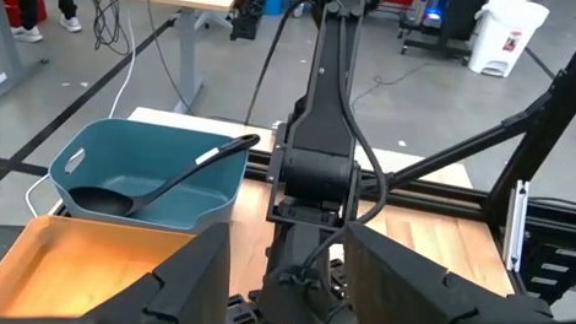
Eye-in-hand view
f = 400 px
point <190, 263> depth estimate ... 7.8 cm
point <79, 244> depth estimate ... 56.1 cm
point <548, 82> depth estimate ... 385.9 cm
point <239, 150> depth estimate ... 63.5 cm
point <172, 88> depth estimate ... 281.1 cm
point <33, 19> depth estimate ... 308.0 cm
